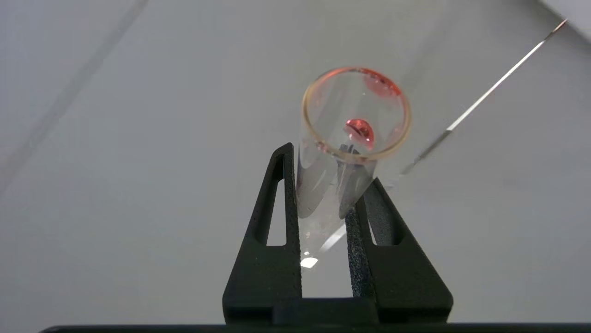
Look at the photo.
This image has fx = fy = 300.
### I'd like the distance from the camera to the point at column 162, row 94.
0.408m

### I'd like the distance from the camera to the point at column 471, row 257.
0.338m

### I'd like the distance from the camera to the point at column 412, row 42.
0.341m

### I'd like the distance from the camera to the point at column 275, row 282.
0.072m

